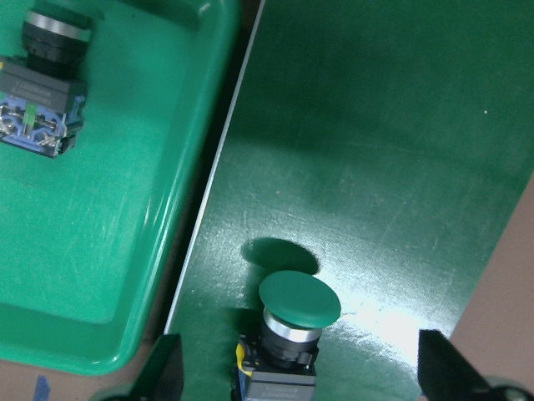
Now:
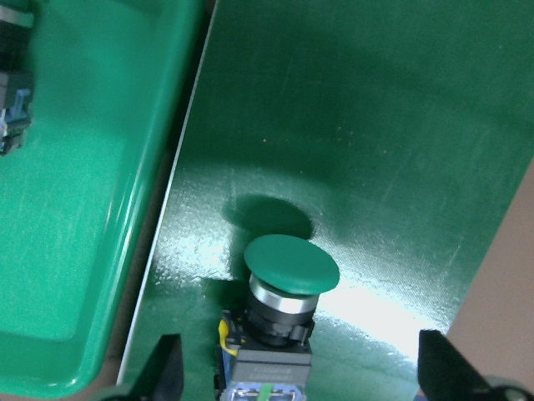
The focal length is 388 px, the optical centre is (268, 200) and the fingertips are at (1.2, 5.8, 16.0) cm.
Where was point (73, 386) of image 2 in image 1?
[114, 363]
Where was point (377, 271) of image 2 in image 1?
[375, 301]
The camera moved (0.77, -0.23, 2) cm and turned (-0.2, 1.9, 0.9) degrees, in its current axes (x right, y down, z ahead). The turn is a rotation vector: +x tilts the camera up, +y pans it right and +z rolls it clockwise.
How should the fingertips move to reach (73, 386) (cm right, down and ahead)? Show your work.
In image 1: (114, 363)
Lens distortion: small
With the camera's turn undone = (114, 363) rotated by (0.2, -1.9, -0.9) degrees = (102, 366)
Shift in x = 102 − 73 = 29 px
Pixels from centre = 102 − 268 = -166 px
Depth = (focal length × move right − pixels from centre × move ahead) ÷ shift = (388 × 0.77 − (-166) × 2) ÷ 29 = (298.76 − (-332)) ÷ 29 = 630.76 ÷ 29 = 21.8 cm
Right of the camera = (x − centre x) × depth ÷ focal length = (73 − 268) × 21.8 ÷ 388 = -11.0 cm
Down from the camera = (y − centre y) × depth ÷ focal length = (386 − 200) × 21.8 ÷ 388 = 10.5 cm
From the fingertips = (right, down, depth) − fingertips = (-11.0, 10.5, 21.8) − (1.2, 5.8, 16.0) = (-12.2, 4.7, 5.8) cm
Between the fingers? no
